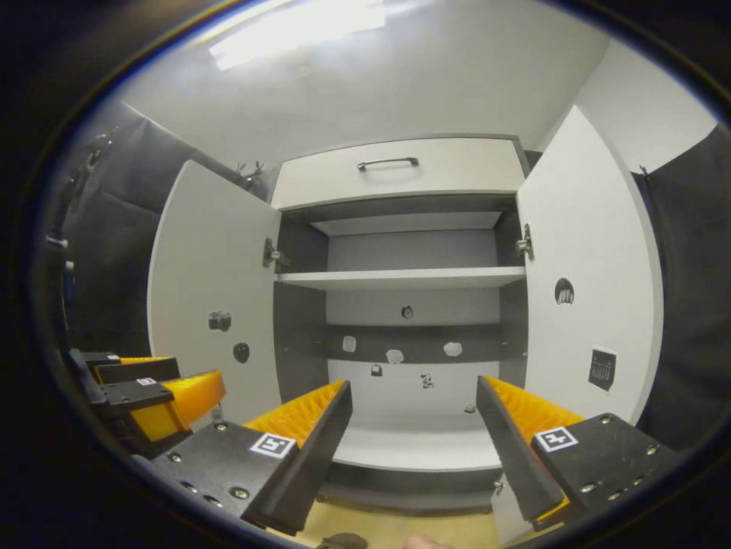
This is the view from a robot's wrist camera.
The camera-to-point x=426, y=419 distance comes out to 58.0 centimeters.
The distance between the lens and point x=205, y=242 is 29.4 centimeters.
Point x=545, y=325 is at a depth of 26.1 centimeters.
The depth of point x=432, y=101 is 145.5 centimeters.
